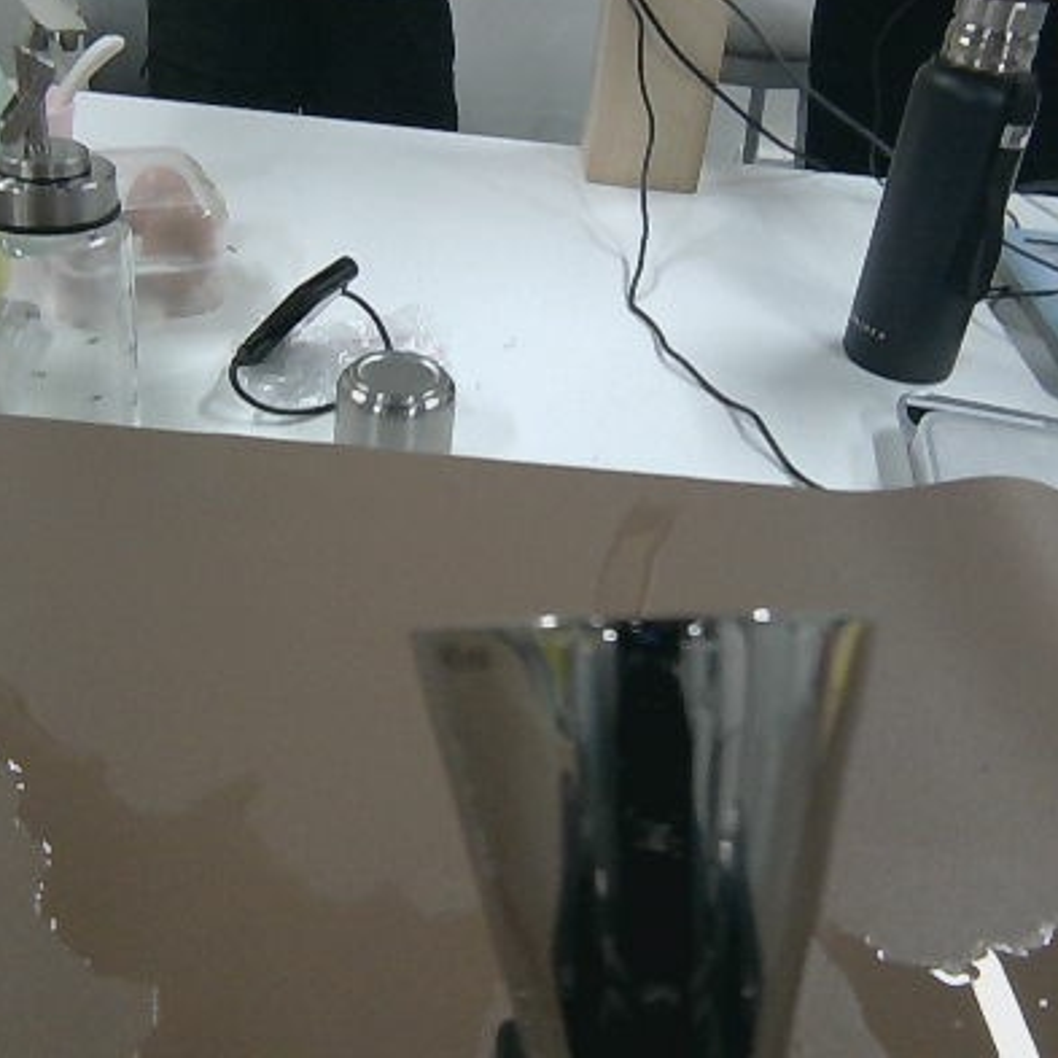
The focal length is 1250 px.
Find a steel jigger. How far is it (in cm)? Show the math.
Location: (639, 817)
Endpoints: (464, 834), (833, 834)
Span in pixels = 833 − 464 = 369 px
Actual span ≈ 3.8 cm
Depth = focal length × actual span ÷ span in pixels = 1250 × 3.8 ÷ 369 = 12.9 cm
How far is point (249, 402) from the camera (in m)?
0.64
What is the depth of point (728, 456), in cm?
67.4
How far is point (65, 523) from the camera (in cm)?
38.5
